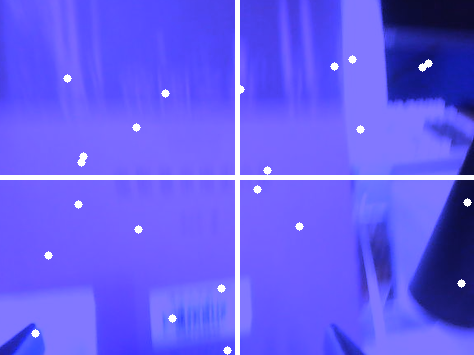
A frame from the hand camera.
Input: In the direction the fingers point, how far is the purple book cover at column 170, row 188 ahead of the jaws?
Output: 6.3 cm
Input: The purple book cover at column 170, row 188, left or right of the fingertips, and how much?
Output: 1.0 cm left
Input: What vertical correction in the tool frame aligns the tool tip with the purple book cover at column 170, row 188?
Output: 0.4 cm up
